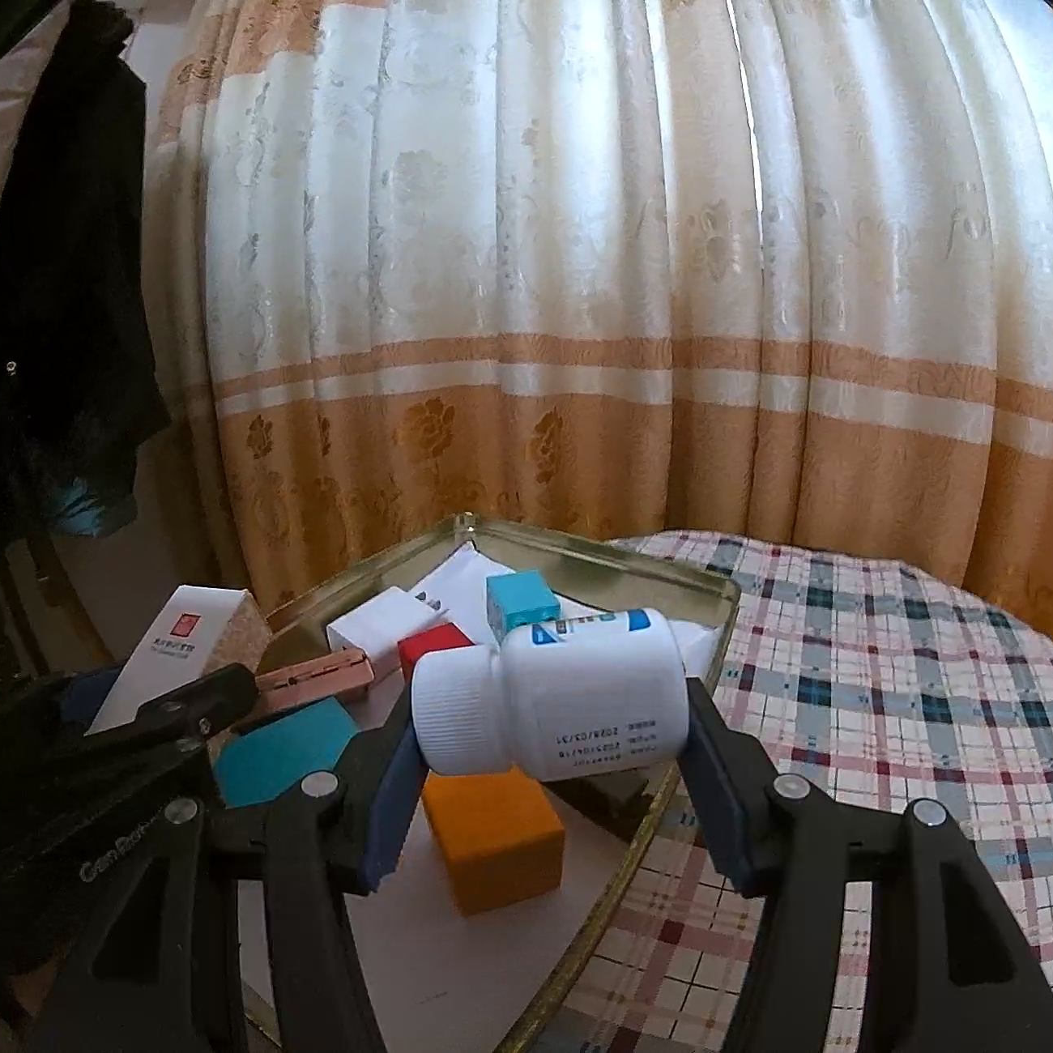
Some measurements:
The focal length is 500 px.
The answer for where the orange block at pixel 498,831 is vertically in the image relative to the tray at pixel 602,575 is down.
the orange block at pixel 498,831 is the destination; in depth from the camera, the tray at pixel 602,575 goes closer
In distance from the camera, the white pill bottle compared with the tray at pixel 602,575 is closer.
